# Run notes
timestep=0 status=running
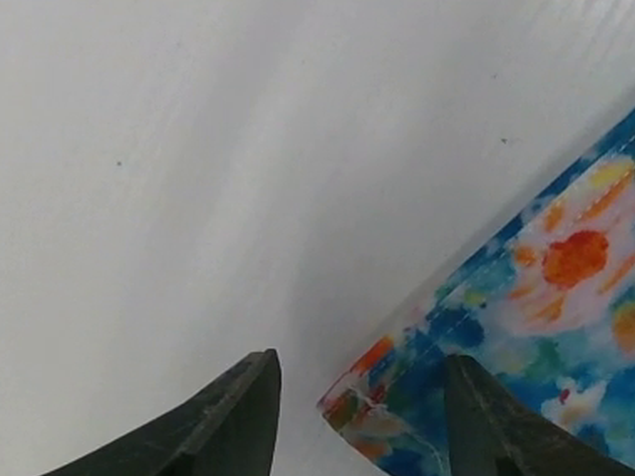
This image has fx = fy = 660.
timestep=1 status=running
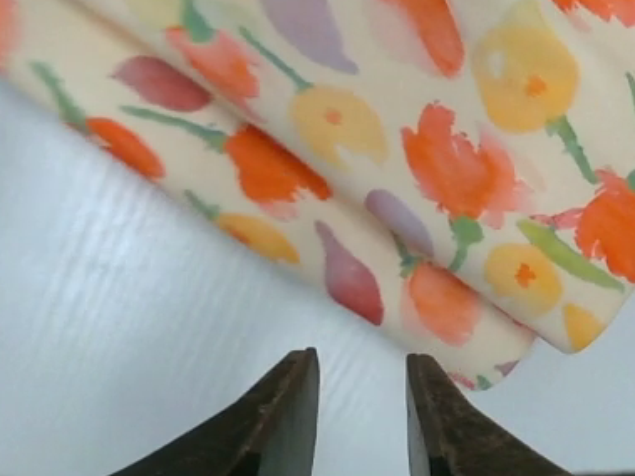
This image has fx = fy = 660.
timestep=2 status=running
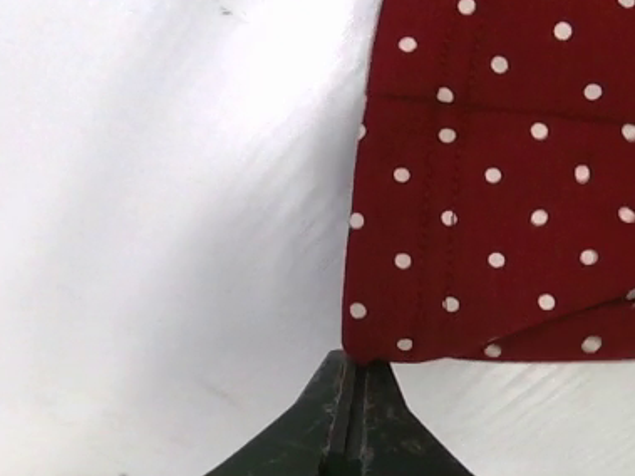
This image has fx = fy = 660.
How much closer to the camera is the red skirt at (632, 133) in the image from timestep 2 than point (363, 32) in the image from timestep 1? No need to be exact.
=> 6 centimeters.
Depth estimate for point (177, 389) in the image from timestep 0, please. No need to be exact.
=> 17 centimeters.
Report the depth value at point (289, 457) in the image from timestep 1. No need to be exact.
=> 11 centimeters.
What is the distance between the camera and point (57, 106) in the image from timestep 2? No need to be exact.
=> 16 centimeters.
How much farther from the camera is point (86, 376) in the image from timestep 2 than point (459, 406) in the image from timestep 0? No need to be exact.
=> 6 centimeters.
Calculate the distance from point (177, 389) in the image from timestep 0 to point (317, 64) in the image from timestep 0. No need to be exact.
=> 9 centimeters.
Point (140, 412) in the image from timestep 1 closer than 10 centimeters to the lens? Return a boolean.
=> False
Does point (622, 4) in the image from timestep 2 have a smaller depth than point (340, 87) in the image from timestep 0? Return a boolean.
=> True
